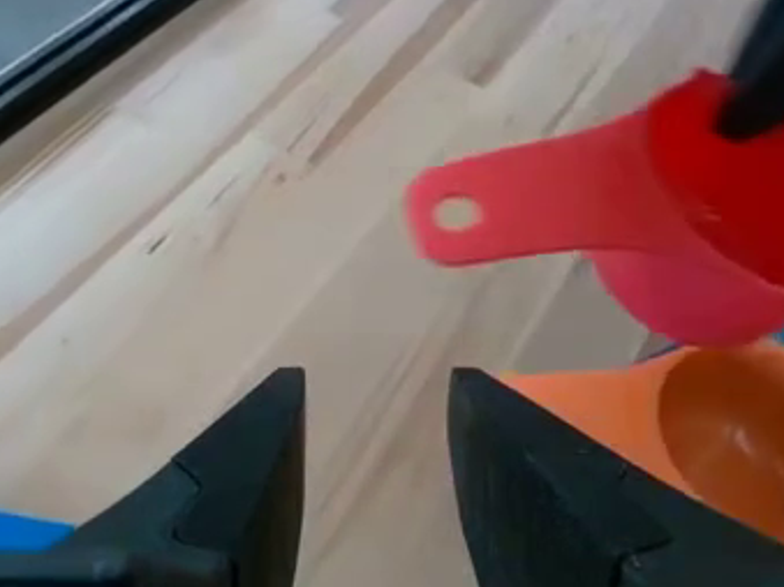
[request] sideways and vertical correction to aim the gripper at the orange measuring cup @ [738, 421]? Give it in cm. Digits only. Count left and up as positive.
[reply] [-15.0, -9.5]
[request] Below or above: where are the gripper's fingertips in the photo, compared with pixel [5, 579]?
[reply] above
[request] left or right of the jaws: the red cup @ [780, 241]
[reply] right
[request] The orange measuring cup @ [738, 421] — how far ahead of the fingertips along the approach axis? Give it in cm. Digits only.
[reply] 15.3
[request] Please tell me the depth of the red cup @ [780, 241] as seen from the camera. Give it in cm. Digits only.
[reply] 22.7
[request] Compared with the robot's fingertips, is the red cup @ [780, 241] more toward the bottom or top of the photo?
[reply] top
